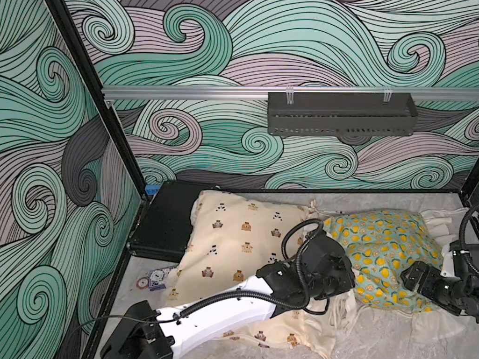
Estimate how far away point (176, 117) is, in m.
1.06
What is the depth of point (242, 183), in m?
1.25
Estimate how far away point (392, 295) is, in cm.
81.7
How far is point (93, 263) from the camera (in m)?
0.97
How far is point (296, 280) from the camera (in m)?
0.58
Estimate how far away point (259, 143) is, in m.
1.14
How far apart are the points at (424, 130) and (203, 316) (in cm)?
92.2
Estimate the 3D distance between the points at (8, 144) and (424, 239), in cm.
102.0
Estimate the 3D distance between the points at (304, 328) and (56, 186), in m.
0.71
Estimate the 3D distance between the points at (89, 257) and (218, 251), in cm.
37.9
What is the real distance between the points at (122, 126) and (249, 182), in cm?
44.9
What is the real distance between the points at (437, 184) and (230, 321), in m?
1.03
